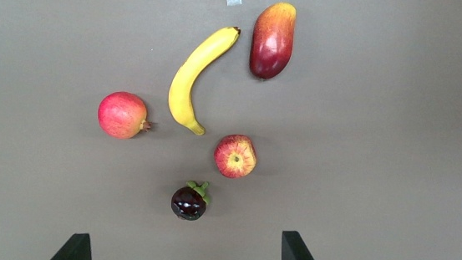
Prompt: what's the real distance the apple at x=235, y=155 to the banana at x=224, y=38
[cm] Answer in JSON.
Response: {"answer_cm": 18.6}

Prompt: Looking at this photo, what's the depth of the banana at x=224, y=38 in cm? Answer in JSON.
Response: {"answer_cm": 51.0}

Prompt: Does the apple at x=235, y=155 fit in 10 centimetres of space side to side? Answer in JSON.
Response: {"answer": true}

